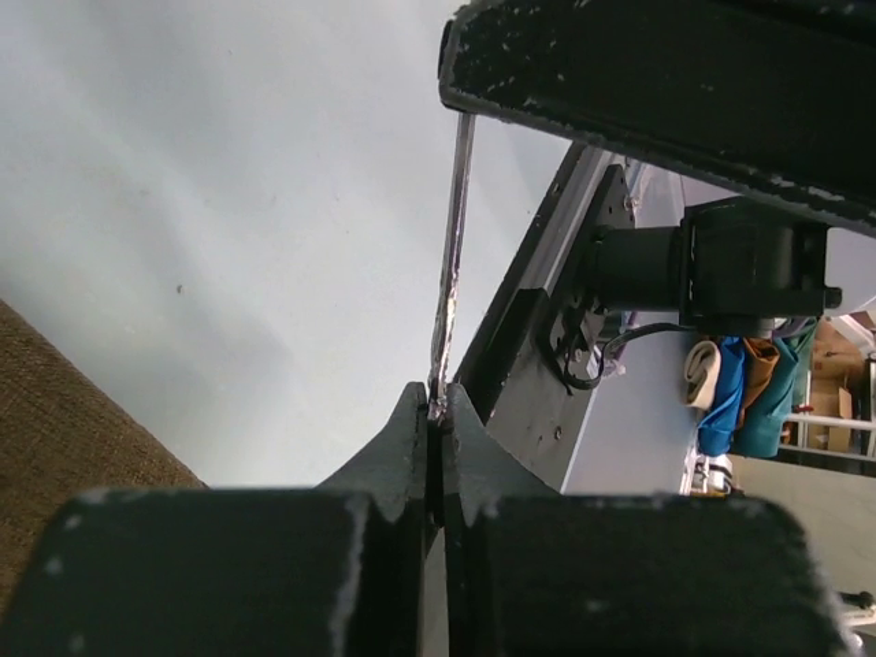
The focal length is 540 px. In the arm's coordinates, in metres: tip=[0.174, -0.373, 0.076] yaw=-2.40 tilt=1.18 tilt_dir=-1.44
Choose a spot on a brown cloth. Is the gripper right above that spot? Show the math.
Brown cloth: at (69, 441)
Where the gripper would land: (277, 381)
Gap right in the image ~ -0.073 m
Gap up in the image ~ -0.005 m
Image right, in the arm's axes = (cos(yaw), sin(yaw)) = (cos(-2.40), sin(-2.40)) = (-0.737, -0.675)
Image up, in the arm's axes = (-sin(yaw), cos(yaw)) = (0.675, -0.737)
Move = gap right * image right + gap up * image up = -0.073 * (-0.737, -0.675) + (-0.005) * (0.675, -0.737) = (0.050, 0.053) m
Target = tip + move = (0.174, -0.373) + (0.050, 0.053) = (0.224, -0.320) m
Length of the move = sqrt(0.050**2 + 0.053**2) = 0.073 m
Lined up (within 0.02 m)? 0.073 >= 0.02, so no
